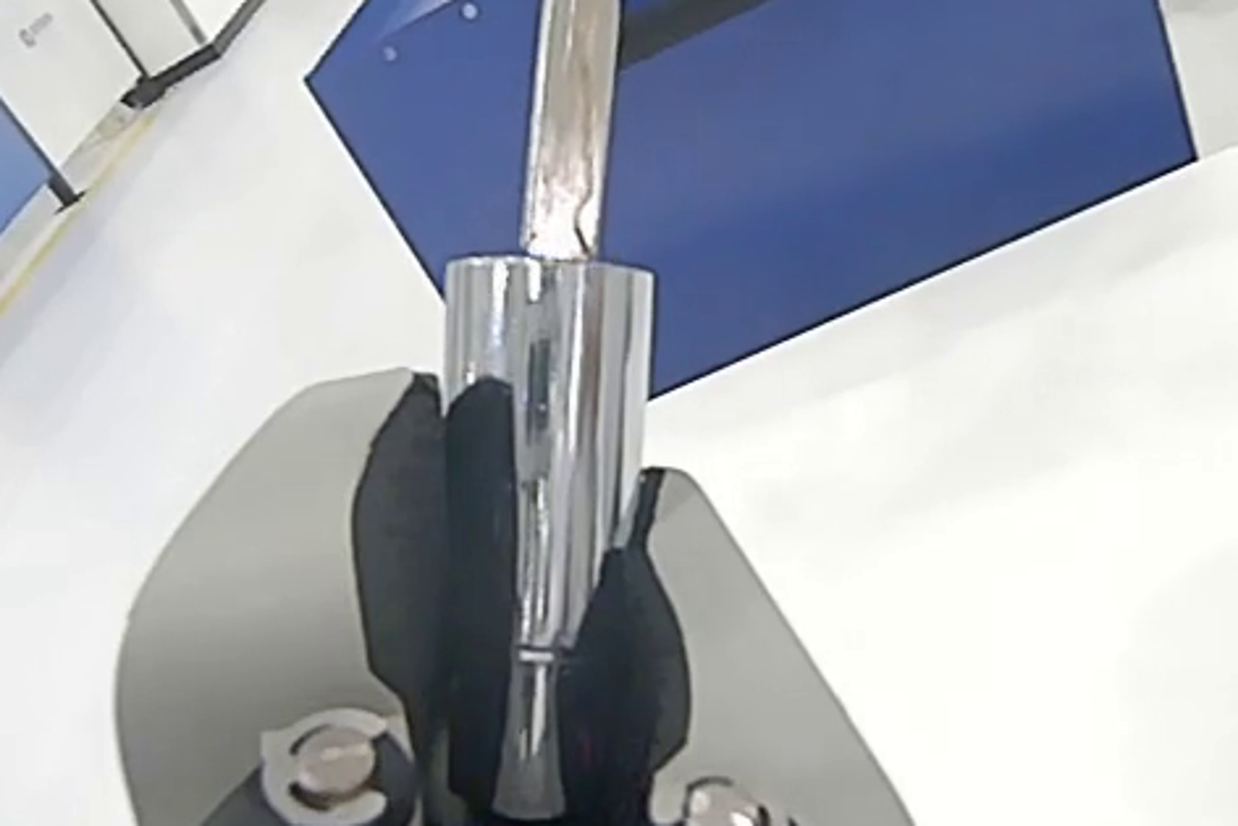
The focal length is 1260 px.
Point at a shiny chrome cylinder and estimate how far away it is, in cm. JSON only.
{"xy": [562, 334], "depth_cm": 11.7}
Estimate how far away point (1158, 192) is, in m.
0.589
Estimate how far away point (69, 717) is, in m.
2.017
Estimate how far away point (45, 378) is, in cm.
356.6
